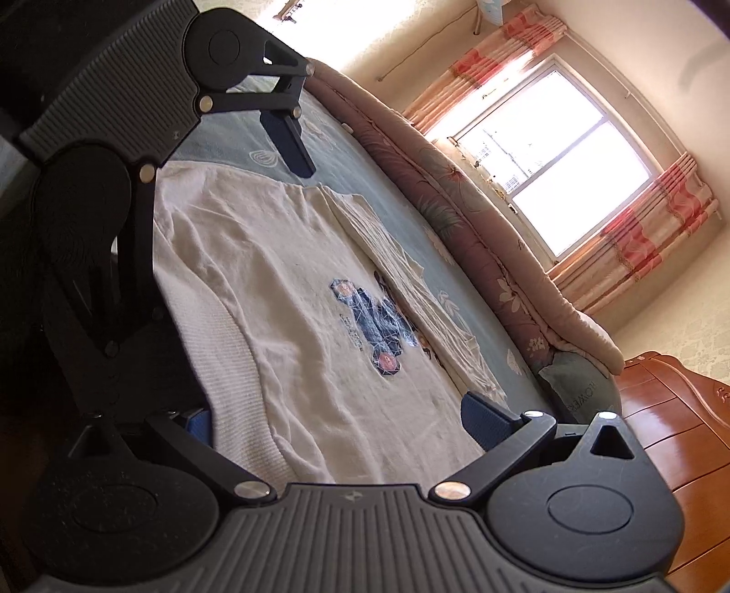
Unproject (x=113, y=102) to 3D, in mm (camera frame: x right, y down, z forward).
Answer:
(-85, -75, 81)

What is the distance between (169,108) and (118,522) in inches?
5.39

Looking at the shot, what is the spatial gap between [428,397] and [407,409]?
5.2 cm

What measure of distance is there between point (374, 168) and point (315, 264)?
84.0cm

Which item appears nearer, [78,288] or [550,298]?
[78,288]

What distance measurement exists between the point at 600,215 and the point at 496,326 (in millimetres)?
2195

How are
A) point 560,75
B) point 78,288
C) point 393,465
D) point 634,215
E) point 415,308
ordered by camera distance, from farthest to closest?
point 560,75 > point 634,215 > point 415,308 > point 393,465 > point 78,288

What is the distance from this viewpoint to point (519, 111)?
7.538 ft

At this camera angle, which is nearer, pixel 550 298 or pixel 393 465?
pixel 393 465

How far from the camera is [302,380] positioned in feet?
0.708

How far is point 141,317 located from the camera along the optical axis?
0.130m

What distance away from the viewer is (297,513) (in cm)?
5.1

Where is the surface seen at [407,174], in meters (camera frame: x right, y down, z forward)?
(0.191, -0.484, 1.110)

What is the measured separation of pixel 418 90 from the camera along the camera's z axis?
2.458m

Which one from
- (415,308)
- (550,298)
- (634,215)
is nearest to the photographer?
(415,308)

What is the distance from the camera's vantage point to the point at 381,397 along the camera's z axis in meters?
0.268

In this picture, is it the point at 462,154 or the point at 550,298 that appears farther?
the point at 462,154

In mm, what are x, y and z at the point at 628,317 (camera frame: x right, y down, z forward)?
(2160, 31, 2021)

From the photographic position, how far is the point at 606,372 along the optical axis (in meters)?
0.893

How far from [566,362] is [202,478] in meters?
1.087

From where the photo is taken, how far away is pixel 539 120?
2.233 meters

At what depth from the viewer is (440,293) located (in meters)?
0.628

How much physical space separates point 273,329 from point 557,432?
0.610ft
